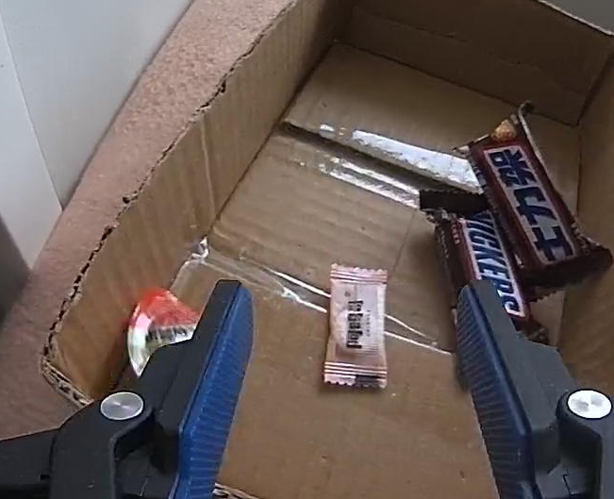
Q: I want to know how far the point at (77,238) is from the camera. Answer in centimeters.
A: About 23.4 centimeters
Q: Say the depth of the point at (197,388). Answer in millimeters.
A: About 89 millimeters
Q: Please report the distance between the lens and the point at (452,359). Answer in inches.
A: About 8.3 inches
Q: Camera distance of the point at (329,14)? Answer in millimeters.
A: About 284 millimeters
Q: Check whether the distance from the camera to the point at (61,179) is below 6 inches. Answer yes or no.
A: No
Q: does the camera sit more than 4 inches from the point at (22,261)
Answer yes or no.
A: Yes
